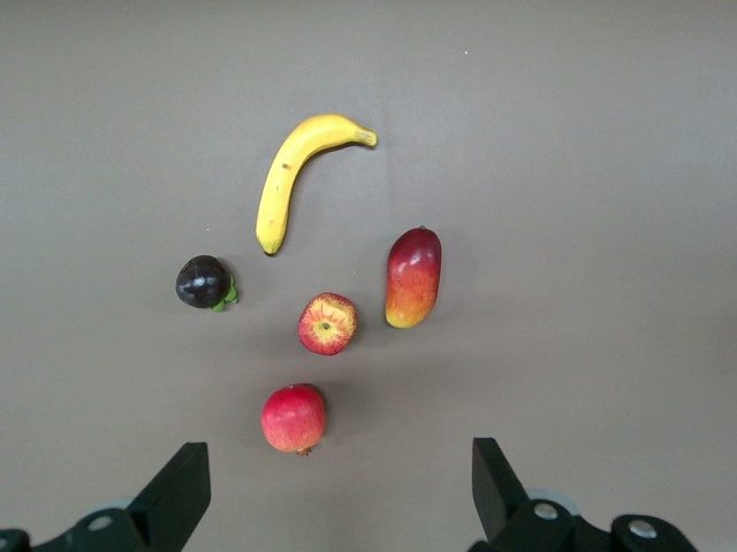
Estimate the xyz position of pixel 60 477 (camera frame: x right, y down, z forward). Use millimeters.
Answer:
(-418, 264, 593)

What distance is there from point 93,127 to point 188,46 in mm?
148

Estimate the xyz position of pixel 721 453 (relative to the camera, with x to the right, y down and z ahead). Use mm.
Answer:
(479, 237, 608)

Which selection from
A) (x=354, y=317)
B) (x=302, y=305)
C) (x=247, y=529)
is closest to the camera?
(x=354, y=317)

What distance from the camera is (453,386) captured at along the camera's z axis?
0.586m

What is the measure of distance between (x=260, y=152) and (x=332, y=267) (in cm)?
16.3

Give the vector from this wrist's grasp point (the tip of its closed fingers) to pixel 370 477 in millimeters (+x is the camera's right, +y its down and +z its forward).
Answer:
(8, 205, 439)

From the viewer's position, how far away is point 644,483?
2.009 feet

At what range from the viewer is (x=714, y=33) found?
527 mm

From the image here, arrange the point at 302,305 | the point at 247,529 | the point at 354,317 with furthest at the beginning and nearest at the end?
the point at 247,529 > the point at 302,305 > the point at 354,317

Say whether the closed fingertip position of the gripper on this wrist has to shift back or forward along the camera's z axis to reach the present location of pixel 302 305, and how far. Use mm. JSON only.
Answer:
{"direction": "forward", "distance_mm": 402}

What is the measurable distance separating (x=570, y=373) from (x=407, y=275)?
26.8 centimetres

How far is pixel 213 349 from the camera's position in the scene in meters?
0.572

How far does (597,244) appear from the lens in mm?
561

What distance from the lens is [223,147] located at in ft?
1.754

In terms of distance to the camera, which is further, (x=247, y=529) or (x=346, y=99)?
(x=247, y=529)

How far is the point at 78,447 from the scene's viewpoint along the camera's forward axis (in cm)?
58.7

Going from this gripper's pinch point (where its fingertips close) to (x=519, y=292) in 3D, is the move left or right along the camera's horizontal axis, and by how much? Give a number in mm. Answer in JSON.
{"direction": "right", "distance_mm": 199}

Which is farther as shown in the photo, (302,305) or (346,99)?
(302,305)

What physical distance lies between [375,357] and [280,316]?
0.436ft

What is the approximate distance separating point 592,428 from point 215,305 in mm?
518

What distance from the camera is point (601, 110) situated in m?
0.538

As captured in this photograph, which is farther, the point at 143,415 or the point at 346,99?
the point at 143,415

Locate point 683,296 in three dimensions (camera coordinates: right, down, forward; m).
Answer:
(0.404, 0.020, 0.573)

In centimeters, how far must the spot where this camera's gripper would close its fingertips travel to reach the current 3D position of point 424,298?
36.1

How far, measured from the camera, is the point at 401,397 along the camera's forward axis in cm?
58.7

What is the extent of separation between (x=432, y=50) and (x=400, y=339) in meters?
0.354
